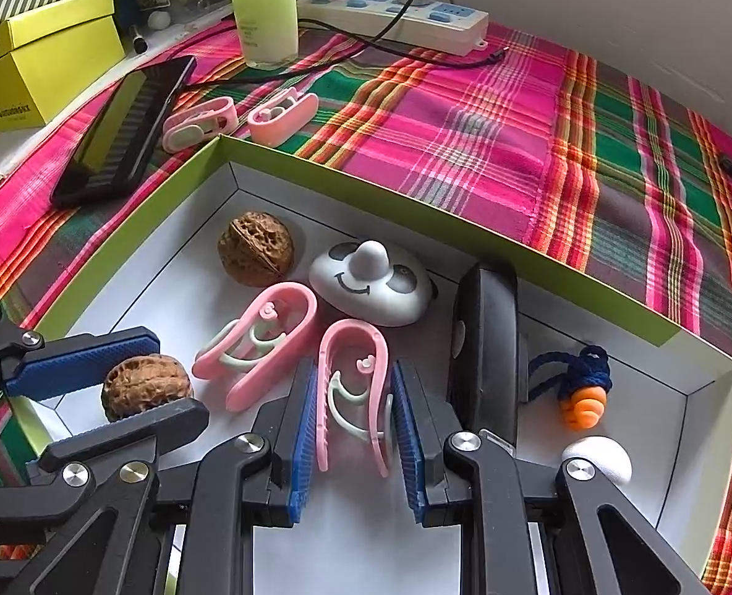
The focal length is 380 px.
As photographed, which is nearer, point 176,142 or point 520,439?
point 520,439

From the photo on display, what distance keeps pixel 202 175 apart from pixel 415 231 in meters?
0.097

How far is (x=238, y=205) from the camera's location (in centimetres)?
17.3

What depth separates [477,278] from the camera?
0.120 meters

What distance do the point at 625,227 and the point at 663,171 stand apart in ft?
0.295

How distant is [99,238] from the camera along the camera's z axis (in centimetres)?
16.9

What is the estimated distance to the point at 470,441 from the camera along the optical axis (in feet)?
0.257

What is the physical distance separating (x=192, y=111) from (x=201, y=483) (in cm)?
21.8

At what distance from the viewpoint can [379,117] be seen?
0.209 m

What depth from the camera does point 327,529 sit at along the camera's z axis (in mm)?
106

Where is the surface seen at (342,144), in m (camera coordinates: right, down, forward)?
(-0.012, -0.083, 0.195)

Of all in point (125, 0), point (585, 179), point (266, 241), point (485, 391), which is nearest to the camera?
point (485, 391)

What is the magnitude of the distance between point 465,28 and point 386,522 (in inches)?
12.75

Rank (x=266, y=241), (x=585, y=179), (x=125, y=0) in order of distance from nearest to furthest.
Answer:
(x=266, y=241)
(x=585, y=179)
(x=125, y=0)

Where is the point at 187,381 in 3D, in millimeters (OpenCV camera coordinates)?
(-60, 29, 117)

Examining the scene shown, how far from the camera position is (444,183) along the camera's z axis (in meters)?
0.179

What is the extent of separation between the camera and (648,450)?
110mm

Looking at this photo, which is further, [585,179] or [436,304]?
[585,179]

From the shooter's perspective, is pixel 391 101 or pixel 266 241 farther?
pixel 391 101

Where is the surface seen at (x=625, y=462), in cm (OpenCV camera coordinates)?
(8.1, 5.2, 9.0)

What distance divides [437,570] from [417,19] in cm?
35.2

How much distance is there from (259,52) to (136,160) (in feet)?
0.435

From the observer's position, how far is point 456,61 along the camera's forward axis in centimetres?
25.5
